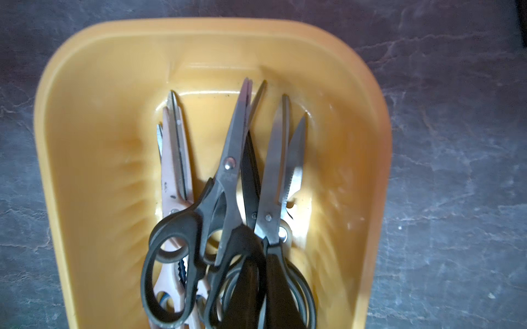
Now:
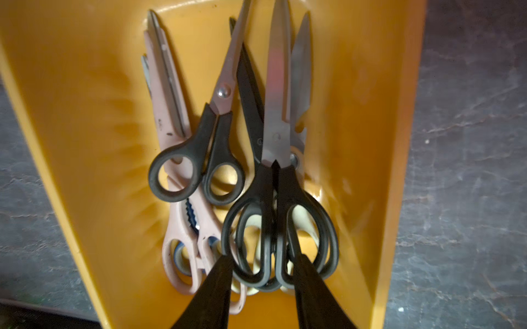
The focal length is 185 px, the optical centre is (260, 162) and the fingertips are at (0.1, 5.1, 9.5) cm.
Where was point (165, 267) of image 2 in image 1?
[149, 321]
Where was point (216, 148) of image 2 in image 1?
[215, 219]
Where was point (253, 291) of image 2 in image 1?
out of view
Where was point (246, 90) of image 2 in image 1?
[246, 164]
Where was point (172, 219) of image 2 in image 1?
[163, 273]
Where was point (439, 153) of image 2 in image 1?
[410, 239]
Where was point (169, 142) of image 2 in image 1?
[171, 204]
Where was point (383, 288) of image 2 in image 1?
out of view
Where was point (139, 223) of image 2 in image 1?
[131, 275]
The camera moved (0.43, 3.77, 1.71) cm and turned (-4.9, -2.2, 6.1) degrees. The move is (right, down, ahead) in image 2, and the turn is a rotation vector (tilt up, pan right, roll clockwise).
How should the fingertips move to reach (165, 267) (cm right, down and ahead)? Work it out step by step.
Match in image 1: (149, 321)
Lens distortion: small, but non-square pixels can throw off triangulation
Estimated depth ≈ 15.8 cm
Right of the camera ≈ -8.1 cm
Down from the camera ≈ 8.4 cm
Offset = (right, down, depth) − fingertips = (-8.1, 8.4, 15.8) − (0.1, 5.1, 9.5) = (-8.2, 3.3, 6.3) cm
Between the fingers? no
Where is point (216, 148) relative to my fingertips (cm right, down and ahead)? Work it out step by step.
Match in image 1: (215, 219)
Lens distortion: small, but non-square pixels can throw off triangulation
Estimated depth ≈ 12.4 cm
Right of the camera = (x − centre x) × depth / focal length = (216 − 260) × 12.4 / 185 = -2.9 cm
Down from the camera = (y − centre y) × depth / focal length = (148 − 162) × 12.4 / 185 = -0.9 cm
Offset = (right, down, depth) − fingertips = (-2.9, -0.9, 12.4) − (0.1, 5.1, 9.5) = (-3.0, -6.0, 2.9) cm
Between the fingers? no
